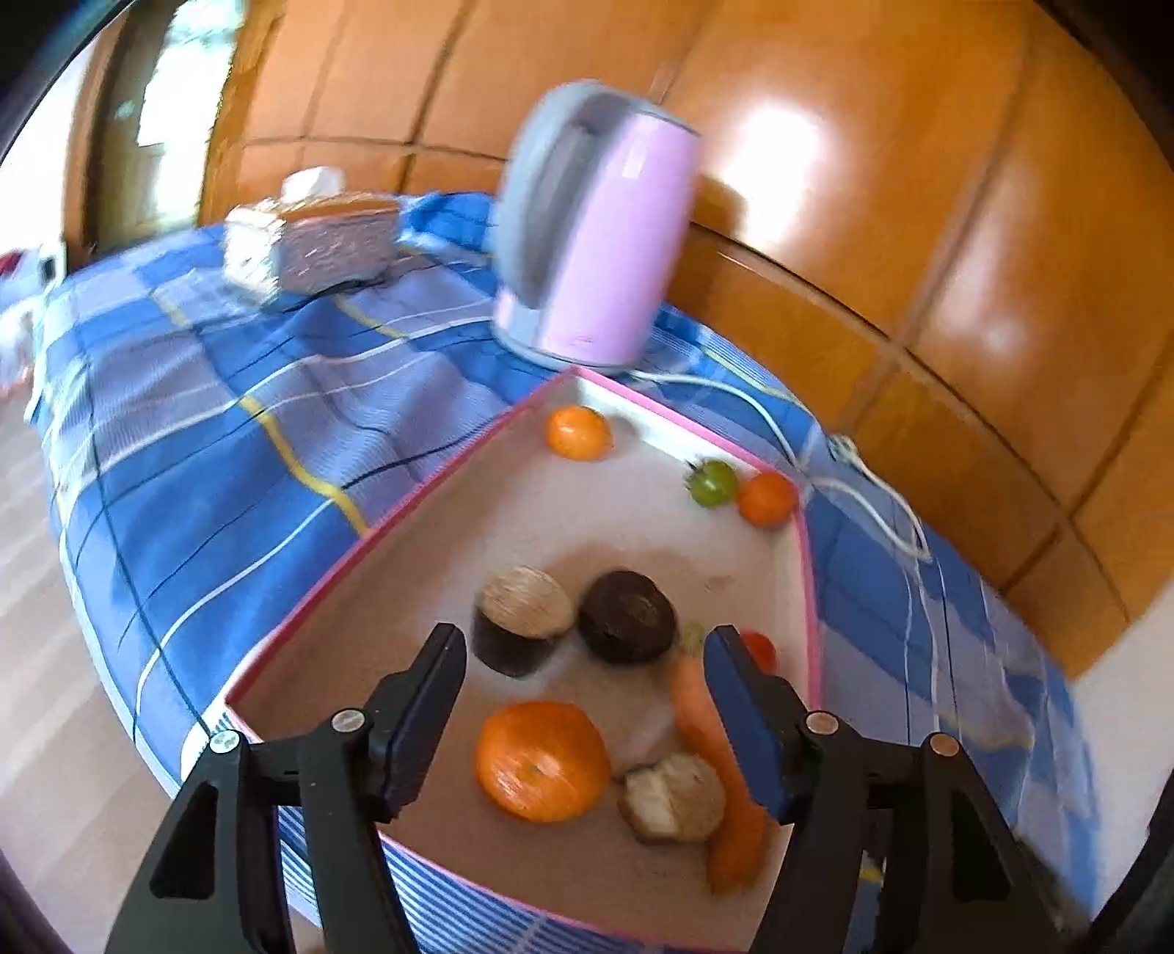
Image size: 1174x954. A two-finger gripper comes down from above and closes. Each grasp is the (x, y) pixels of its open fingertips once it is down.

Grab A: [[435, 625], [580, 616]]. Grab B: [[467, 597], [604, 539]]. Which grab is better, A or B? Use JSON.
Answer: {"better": "A", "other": "finger_hits_object"}

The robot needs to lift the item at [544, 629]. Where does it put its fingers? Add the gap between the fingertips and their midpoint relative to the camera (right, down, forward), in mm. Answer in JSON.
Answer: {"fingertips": [[460, 575], [578, 693]], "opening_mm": 67, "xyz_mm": [-26, 47, 168]}

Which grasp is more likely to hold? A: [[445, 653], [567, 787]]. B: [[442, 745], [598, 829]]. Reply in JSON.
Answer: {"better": "B", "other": "finger_hits_object"}

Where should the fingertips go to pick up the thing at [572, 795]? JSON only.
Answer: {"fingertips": [[463, 705], [602, 832]]}

